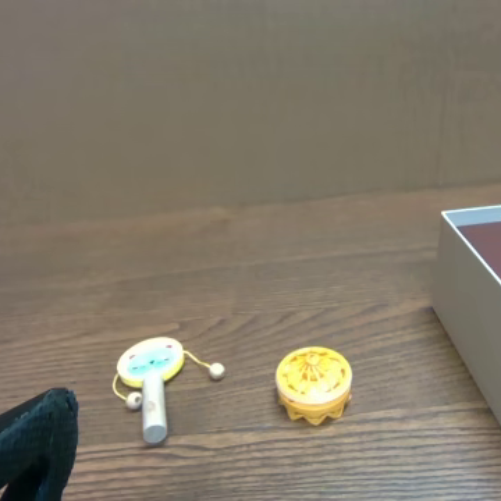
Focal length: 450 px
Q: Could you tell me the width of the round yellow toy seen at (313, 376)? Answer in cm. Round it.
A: around 5 centimeters
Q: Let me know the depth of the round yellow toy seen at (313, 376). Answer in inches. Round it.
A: around 12 inches
